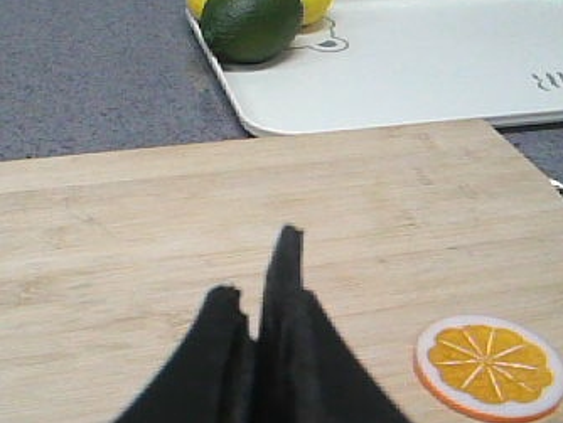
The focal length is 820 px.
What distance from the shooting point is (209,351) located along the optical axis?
3.83 inches

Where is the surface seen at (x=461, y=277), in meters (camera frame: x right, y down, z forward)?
(0.083, 0.030, 0.388)

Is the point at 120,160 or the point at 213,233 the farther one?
the point at 120,160

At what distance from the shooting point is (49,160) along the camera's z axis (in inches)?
18.15

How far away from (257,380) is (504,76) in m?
0.555

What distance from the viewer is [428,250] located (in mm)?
405

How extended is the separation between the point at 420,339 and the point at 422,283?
4.4 cm

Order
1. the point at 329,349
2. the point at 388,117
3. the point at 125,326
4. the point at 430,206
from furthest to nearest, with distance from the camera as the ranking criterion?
the point at 388,117
the point at 430,206
the point at 125,326
the point at 329,349

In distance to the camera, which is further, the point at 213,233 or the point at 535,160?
the point at 535,160

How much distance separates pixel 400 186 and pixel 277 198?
7.0cm

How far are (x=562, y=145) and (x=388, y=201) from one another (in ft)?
0.535

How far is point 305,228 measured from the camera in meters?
0.416

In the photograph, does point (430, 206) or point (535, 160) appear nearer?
point (430, 206)

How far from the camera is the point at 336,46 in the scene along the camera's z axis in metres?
0.673

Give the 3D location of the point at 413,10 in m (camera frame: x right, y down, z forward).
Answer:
(0.122, -0.185, 0.754)

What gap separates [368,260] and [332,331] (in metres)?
0.295

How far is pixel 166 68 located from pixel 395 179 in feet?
0.780

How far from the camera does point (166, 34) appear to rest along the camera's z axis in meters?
0.682

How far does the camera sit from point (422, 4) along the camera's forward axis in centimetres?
77.0

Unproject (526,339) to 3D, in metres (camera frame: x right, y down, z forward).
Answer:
(0.101, 0.052, 0.348)

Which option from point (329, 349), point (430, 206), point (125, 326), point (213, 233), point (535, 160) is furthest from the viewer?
point (535, 160)

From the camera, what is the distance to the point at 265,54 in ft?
2.016

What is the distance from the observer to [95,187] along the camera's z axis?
0.439 metres
